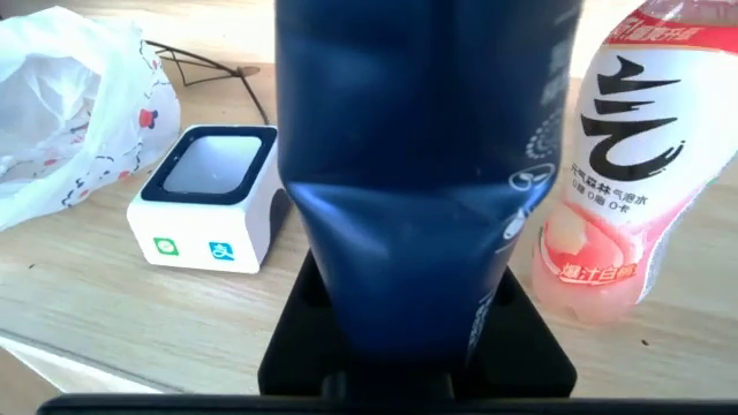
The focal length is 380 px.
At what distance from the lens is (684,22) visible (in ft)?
0.440

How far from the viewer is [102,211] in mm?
357

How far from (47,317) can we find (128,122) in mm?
202

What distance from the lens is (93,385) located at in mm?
246

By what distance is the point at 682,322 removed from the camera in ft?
0.777

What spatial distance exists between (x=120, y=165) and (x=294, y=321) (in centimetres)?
38.9

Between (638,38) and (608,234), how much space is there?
91 mm

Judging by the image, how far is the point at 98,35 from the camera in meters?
0.409

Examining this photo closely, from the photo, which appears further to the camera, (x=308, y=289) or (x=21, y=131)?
(x=21, y=131)

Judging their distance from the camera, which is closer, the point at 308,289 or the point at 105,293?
the point at 308,289

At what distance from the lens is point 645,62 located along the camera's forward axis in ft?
0.464

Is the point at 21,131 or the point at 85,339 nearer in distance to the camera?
the point at 85,339

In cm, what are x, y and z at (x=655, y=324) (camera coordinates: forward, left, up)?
(23.7, -18.1, -7.4)

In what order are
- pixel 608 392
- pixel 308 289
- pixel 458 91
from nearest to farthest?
pixel 458 91
pixel 308 289
pixel 608 392

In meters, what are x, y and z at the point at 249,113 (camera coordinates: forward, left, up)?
(0.511, 0.161, 0.128)

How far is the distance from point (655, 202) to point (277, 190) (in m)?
0.244

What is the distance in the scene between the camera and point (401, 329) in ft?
0.206

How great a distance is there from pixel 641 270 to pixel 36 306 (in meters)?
0.403

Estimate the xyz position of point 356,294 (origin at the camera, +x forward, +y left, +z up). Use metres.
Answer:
(0.061, 0.002, -0.014)

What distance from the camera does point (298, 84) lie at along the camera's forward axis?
5.2cm

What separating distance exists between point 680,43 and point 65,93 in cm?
59.9

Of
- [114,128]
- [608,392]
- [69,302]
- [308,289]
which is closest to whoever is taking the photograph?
[308,289]

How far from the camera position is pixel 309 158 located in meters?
0.055
